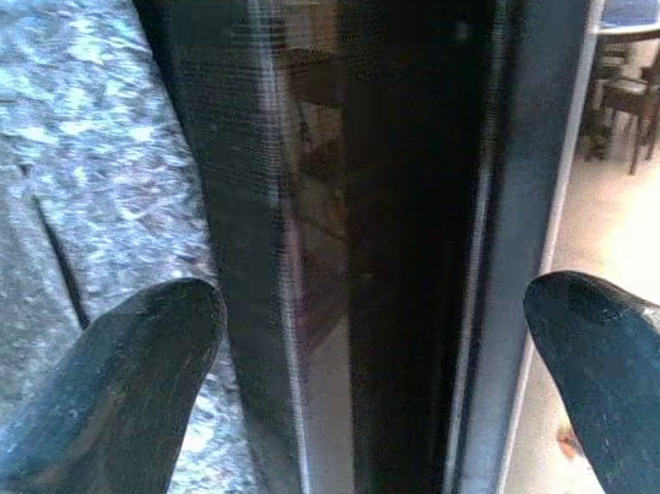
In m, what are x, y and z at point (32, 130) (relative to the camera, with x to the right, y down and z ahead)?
(-0.061, -0.024, 0.105)

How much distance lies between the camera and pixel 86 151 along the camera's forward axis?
0.339 feet

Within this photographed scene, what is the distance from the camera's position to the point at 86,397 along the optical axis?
6.1cm

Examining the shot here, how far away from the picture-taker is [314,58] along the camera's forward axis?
0.091m

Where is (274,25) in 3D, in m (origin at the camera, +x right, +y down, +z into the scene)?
(-0.009, -0.037, 0.084)

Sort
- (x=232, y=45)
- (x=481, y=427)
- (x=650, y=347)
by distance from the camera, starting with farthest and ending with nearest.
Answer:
(x=481, y=427) → (x=232, y=45) → (x=650, y=347)

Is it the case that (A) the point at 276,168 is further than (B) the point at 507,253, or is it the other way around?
(B) the point at 507,253

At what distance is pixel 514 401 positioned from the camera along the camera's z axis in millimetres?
146

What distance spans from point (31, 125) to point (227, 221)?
0.044 meters

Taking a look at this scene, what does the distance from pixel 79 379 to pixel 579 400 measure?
75 mm

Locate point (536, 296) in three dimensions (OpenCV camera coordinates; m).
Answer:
(0.042, 0.010, 0.099)

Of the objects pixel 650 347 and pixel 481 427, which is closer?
pixel 650 347

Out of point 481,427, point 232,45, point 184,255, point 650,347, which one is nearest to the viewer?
point 650,347

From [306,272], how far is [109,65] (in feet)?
0.180

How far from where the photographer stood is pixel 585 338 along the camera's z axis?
0.080 meters

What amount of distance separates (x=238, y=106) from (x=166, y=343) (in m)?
0.044

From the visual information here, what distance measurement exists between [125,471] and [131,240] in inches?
2.28

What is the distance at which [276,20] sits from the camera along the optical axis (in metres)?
0.084

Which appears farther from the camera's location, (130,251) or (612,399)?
(130,251)

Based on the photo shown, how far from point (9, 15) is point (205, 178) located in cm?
4.5

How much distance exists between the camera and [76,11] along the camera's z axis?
0.093 meters

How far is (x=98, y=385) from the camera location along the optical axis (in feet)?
0.205

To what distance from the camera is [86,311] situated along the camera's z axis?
123 millimetres
